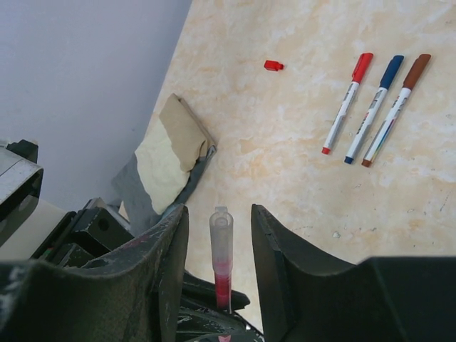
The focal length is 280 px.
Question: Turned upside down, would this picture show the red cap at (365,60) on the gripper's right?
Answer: no

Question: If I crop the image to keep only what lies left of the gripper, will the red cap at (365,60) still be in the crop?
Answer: no

